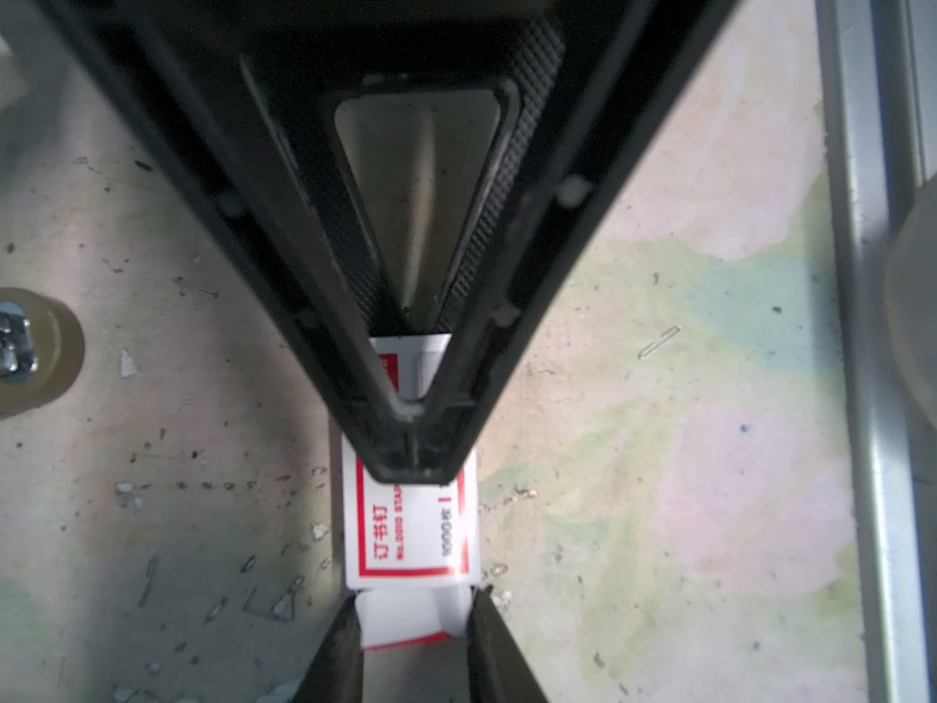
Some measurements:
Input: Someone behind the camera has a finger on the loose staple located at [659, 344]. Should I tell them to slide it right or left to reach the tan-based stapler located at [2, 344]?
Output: Left.
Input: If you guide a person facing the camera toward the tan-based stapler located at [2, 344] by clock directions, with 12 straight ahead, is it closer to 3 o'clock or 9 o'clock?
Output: 3 o'clock.
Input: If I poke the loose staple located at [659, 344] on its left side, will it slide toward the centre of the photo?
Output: No.
